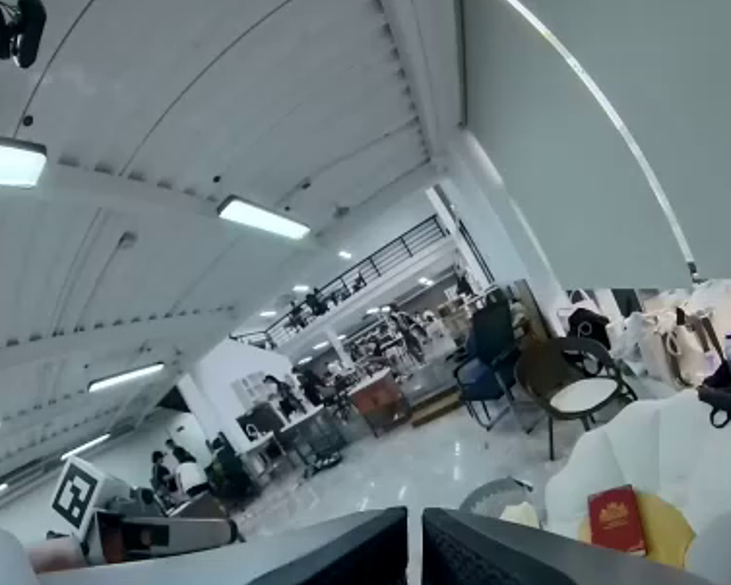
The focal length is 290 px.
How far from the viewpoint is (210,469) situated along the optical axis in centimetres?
405.9

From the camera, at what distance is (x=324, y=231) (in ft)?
13.765

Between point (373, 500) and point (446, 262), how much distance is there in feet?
11.928

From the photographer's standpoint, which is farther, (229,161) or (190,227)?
(190,227)

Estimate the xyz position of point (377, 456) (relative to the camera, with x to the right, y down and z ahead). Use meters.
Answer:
(0.091, 1.861, 3.005)

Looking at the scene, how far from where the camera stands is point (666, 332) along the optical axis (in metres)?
0.788

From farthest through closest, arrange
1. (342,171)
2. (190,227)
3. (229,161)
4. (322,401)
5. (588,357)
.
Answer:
(322,401) > (342,171) > (190,227) > (229,161) > (588,357)

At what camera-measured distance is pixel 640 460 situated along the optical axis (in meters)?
0.618

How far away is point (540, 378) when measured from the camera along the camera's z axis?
1400 mm

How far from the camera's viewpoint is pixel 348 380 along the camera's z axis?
4.393m

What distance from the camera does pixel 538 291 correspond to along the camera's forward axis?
2501mm

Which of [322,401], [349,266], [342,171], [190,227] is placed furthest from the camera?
[349,266]

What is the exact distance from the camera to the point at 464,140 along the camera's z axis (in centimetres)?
275.5

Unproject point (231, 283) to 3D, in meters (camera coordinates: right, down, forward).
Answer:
(-1.790, -0.162, 3.925)

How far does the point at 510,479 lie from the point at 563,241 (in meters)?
1.689

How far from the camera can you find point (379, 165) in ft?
11.171

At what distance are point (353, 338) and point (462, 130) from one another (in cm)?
316.2

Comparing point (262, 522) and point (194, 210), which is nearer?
point (194, 210)

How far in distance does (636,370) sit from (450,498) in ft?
4.533

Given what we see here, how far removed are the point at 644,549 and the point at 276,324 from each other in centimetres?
500.2

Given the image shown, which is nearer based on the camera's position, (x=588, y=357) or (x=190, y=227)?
(x=588, y=357)

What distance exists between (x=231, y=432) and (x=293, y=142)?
4.325m

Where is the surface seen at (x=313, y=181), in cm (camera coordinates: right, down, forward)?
(-54.2, -114.4, 306.4)
